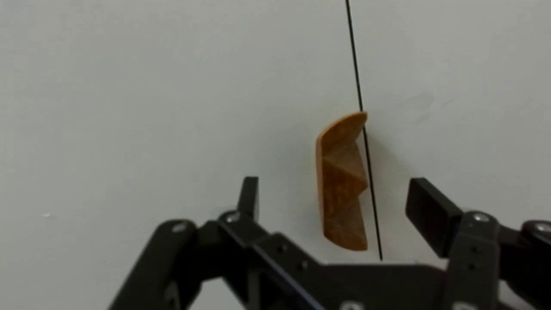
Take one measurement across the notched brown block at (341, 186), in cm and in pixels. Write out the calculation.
Physical span ≈ 6.8 cm
Edge pixels: (341, 118), (342, 247)
Span in the image = √((342 - 341)² + (247 - 118)²) = 129 px
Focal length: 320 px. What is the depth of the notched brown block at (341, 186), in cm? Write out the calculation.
Depth = focal length · physical span / span in the image = 320 · 6.8 / 129 = 16.9 cm
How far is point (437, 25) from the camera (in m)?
0.160
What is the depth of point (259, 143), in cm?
17.8
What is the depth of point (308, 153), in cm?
17.9
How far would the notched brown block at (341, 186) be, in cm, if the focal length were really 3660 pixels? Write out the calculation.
Depth = focal length · physical span / span in the image = 3660 · 6.8 / 129 = 192.9 cm
